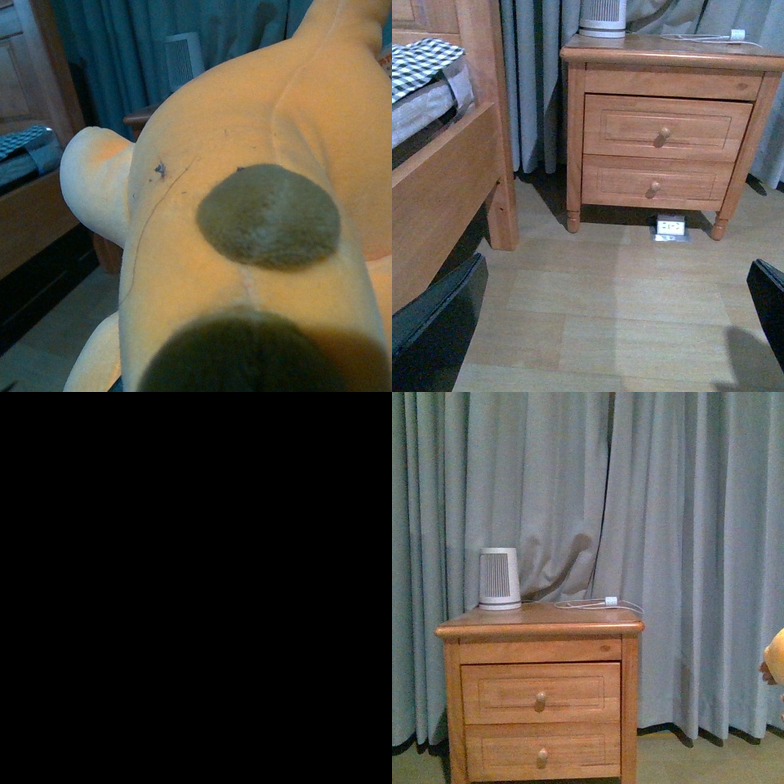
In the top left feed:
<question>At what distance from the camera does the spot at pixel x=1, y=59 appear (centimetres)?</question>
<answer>89.7 cm, roughly.</answer>
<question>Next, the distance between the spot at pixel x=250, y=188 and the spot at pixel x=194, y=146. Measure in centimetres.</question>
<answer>Straight line: 1.9 cm.</answer>
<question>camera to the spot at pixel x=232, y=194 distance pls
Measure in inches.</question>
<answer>Close to 2.5 in.</answer>
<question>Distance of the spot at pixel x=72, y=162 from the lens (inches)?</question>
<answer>About 5.1 in from the camera.</answer>
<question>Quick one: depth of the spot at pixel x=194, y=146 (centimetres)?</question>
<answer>The camera is 7.4 cm from the spot at pixel x=194, y=146.</answer>
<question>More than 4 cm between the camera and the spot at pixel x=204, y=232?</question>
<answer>Yes.</answer>
